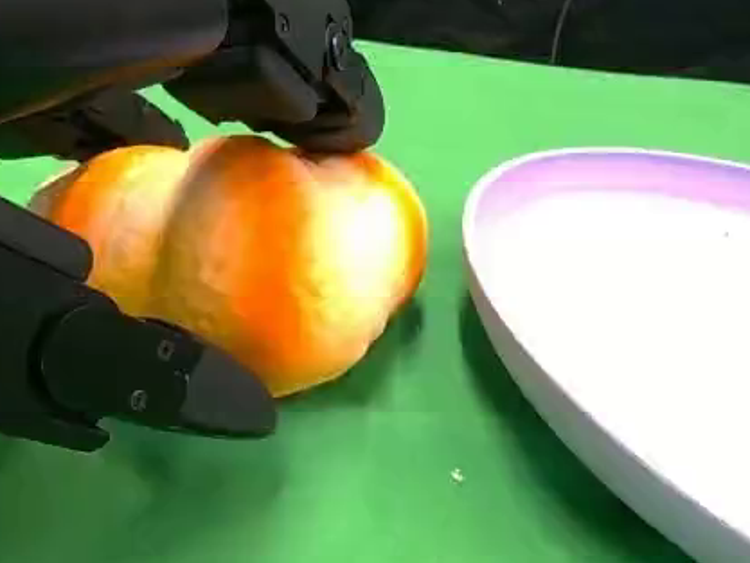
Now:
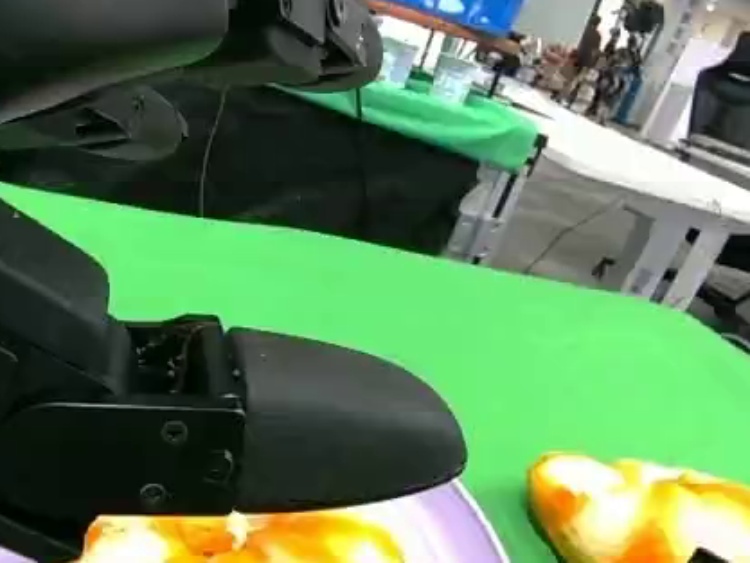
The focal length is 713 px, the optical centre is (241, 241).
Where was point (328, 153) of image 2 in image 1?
[715, 19]
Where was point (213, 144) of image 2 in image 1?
[566, 21]
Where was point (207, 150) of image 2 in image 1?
[559, 28]
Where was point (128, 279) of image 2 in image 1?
[551, 125]
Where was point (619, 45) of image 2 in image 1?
out of view
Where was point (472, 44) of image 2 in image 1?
out of view
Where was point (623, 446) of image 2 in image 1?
out of view
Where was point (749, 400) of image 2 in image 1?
out of view
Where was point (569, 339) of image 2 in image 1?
out of view
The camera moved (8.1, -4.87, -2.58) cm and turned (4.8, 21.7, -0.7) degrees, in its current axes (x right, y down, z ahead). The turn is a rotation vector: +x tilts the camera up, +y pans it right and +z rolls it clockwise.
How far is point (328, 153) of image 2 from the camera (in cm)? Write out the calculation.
Match in image 1: (715, 19)
Lens distortion: too large to triangulate
Depth ≈ 92.8 cm
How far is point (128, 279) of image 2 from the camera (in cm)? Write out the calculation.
Match in image 1: (551, 125)
Lens distortion: small
Without the rotation = (551, 125) rotated by (-4.8, -21.7, 0.7) degrees = (263, 195)
Parallax in x = 263 - 128 = 135 px
Pixels from centre = 263 - 241 = 22 px
Depth = (focal length × move right - pixels from centre × move ahead) / parallax = (713 × 8.1 - 22 × (-2.58)) / 135 = (5775.3 - (-56.76)) / 135 = 5832.06 / 135 = 43.2 cm
